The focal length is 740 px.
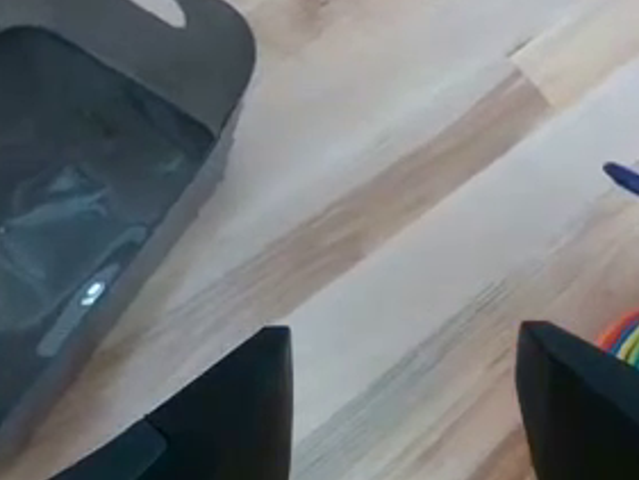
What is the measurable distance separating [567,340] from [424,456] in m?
0.217

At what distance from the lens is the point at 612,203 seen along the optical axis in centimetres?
36.2

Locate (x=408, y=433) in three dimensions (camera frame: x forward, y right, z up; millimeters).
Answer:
(303, 37, -80)

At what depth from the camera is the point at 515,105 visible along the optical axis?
0.374 m

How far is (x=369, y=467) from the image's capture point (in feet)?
0.970

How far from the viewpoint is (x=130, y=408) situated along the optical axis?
287mm

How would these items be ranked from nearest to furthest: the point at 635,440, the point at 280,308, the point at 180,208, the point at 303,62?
1. the point at 635,440
2. the point at 180,208
3. the point at 280,308
4. the point at 303,62

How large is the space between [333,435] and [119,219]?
127 mm

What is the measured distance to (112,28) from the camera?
0.314 m

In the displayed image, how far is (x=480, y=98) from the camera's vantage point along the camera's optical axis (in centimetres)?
37.2

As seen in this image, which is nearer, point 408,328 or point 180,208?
point 180,208

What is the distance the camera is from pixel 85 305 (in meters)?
0.298

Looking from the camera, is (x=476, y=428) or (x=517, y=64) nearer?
(x=476, y=428)

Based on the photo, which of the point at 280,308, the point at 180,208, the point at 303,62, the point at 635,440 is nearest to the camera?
the point at 635,440

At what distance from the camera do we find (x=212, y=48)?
28.9 centimetres

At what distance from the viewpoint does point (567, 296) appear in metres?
0.339

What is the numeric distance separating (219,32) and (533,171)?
6.76 inches

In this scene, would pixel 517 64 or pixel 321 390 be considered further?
pixel 517 64

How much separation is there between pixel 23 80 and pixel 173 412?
0.291m

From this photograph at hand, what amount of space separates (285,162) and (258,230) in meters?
0.037

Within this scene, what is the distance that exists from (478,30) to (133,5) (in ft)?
0.608

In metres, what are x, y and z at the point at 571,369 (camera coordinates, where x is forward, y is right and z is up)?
(0.087, 0.030, -0.015)

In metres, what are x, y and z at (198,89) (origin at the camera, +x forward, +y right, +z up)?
(0.320, -0.052, 0.065)
